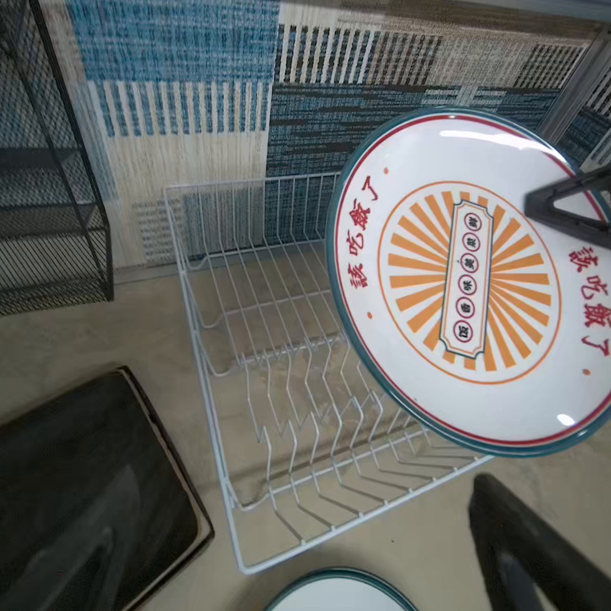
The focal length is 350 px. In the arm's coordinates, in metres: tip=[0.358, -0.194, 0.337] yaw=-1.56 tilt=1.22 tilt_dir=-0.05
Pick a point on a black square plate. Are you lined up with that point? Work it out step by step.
Black square plate: at (40, 507)
Where the gripper would land if it went straight down: (244, 599)
Gap right in the picture ~ -0.188 m
Gap up in the picture ~ 0.058 m
Picture right, in the arm's axes = (cos(yaw), sin(yaw)) = (cos(-1.56), sin(-1.56)) = (0.011, -1.000)
Picture up, in the arm's axes = (-sin(yaw), cos(yaw)) = (1.000, 0.011)
Move = gap right * picture right + gap up * picture up = -0.188 * (0.011, -1.000) + 0.058 * (1.000, 0.011) = (0.056, 0.189) m
Target = tip + move = (0.358, -0.194) + (0.056, 0.189) = (0.414, -0.005) m
Length of the move = sqrt(0.056**2 + 0.189**2) = 0.197 m
Lined up (within 0.02 m)? 0.197 >= 0.02, so no
